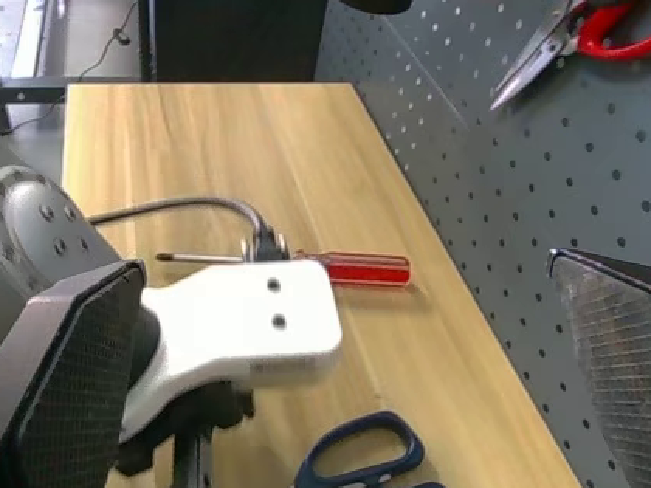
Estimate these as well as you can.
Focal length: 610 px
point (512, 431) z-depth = 37.2 centimeters
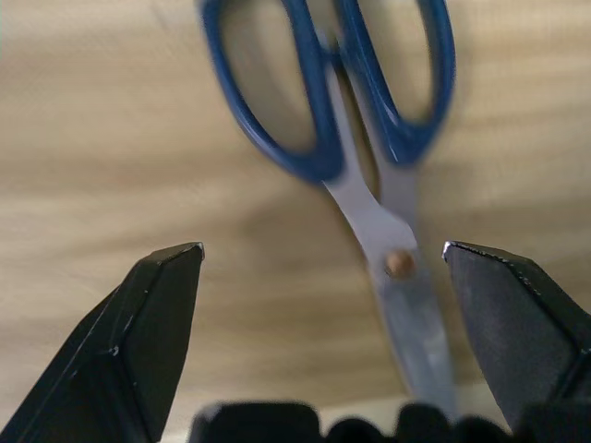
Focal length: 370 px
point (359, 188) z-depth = 12.6 centimeters
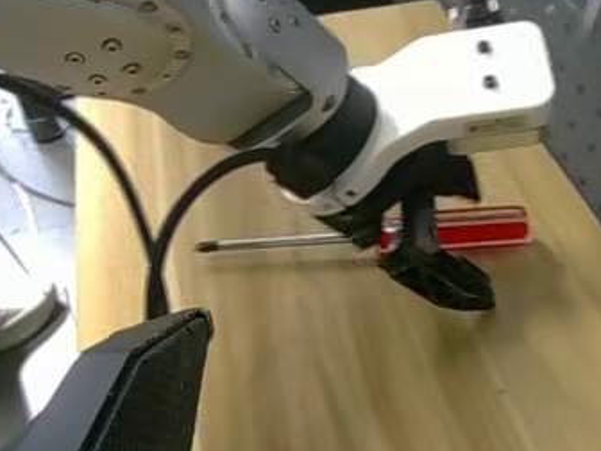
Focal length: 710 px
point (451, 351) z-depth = 32.7 centimeters
